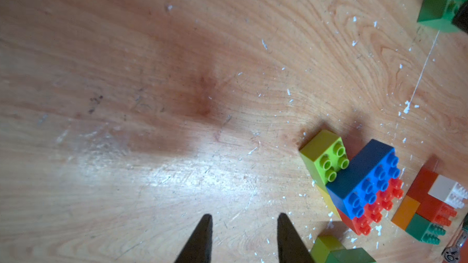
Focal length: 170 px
If this photo were rotated 90 degrees clockwise, would the green brick at (426, 231) end up nearer the bottom or top?
bottom
Rejecting the object shown lower in the frame, which of the green brick at (426, 231) or the blue brick at (364, 179) would be chosen?
the blue brick
Is the green brick at (426, 231) closer to the image's right edge than to its left edge?
yes
Rotating the picture 90 degrees counterclockwise, which would sit farther left, the green brick at (426, 231) or the blue brick at (364, 179)?
the blue brick
